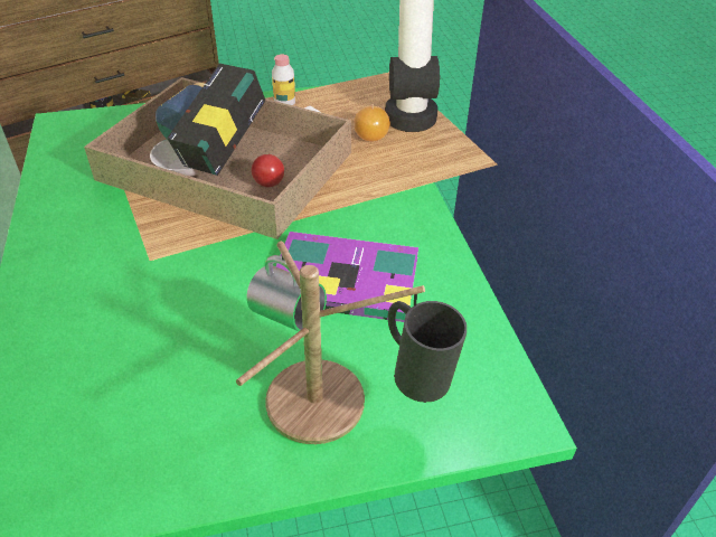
[INFO] estimated 3D distance, point (x=271, y=218) to the bottle seen at (x=283, y=81): 17.7 inches
[INFO] the box seen at (x=217, y=119) ↔ the mug seen at (x=279, y=294) distance: 18.1 inches
[INFO] d_depth(point (x=426, y=25), the mug seen at (x=279, y=294)): 17.6 inches
